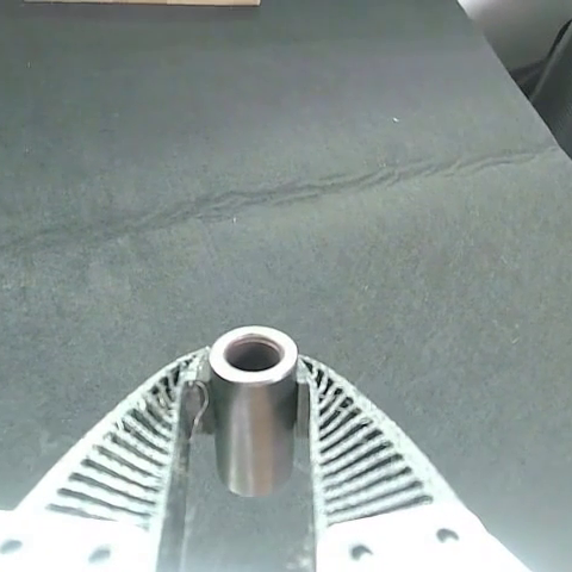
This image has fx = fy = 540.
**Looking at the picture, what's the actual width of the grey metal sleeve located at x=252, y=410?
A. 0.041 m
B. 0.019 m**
B.

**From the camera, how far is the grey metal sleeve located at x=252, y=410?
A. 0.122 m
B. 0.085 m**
A.

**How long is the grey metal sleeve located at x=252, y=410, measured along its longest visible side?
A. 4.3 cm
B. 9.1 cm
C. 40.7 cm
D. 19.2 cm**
A.

